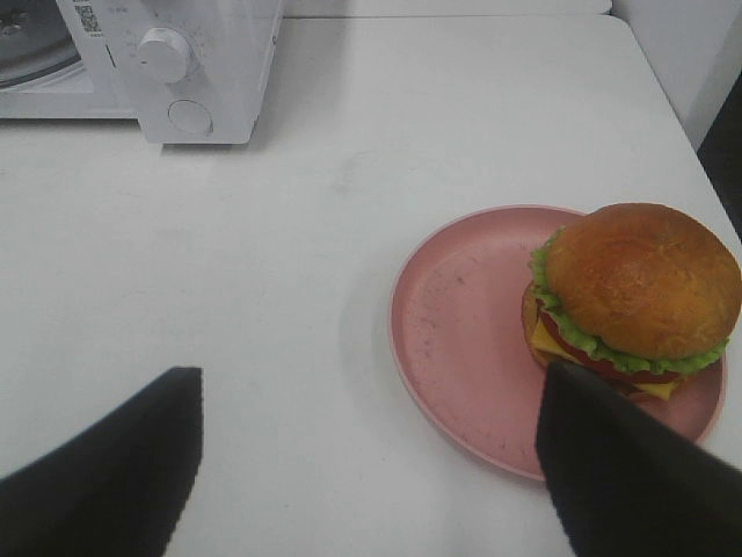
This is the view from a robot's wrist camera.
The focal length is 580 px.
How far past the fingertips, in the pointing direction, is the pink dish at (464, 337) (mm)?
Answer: 250
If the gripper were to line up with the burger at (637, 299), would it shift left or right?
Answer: right
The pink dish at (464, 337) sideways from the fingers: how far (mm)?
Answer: right 70
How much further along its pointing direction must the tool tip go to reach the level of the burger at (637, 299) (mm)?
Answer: 166
